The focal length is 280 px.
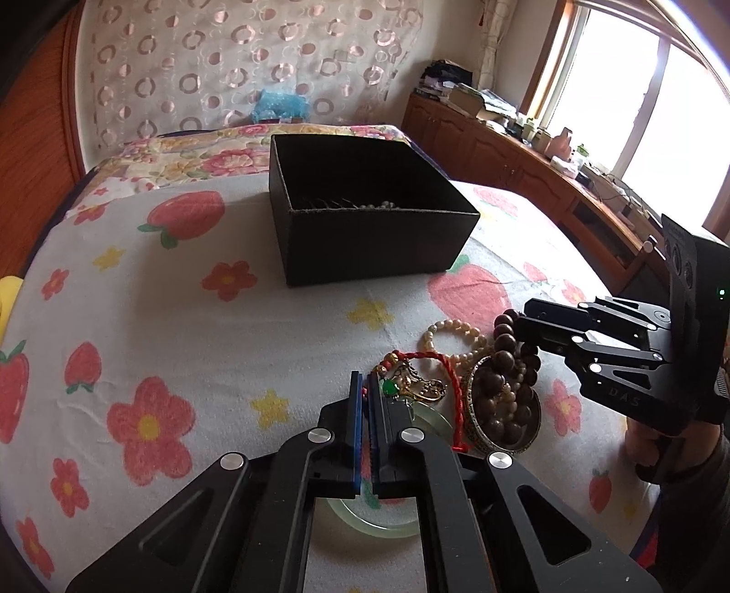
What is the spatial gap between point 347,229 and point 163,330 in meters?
0.122

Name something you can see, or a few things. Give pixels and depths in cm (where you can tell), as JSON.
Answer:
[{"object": "open black box", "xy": [374, 247], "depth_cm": 16.7}, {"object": "floral bedspread", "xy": [192, 155], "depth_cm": 82.3}, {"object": "pearl bracelet", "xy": [452, 326]}, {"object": "pale jade bangle", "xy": [388, 529]}, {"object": "red cord bracelet", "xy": [450, 379]}, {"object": "metal bangle", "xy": [502, 438]}]

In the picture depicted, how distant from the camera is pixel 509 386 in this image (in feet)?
0.458

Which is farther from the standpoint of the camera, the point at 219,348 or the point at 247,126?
the point at 247,126

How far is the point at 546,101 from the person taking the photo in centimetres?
121.8

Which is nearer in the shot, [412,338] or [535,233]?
[412,338]

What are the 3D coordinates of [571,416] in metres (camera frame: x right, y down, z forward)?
(0.153, 0.079, 0.155)

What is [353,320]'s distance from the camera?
16.8 cm

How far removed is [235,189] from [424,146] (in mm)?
1965

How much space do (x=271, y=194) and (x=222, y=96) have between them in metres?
1.882

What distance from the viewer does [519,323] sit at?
0.549 feet

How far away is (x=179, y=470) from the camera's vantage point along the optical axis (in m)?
0.093

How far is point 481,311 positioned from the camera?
0.647ft

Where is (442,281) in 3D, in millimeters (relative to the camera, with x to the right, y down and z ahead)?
(60, -22, 208)

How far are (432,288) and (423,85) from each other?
227.5 centimetres

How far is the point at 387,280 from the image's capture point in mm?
195

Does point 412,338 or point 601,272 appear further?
point 601,272

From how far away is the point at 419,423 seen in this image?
13.3cm
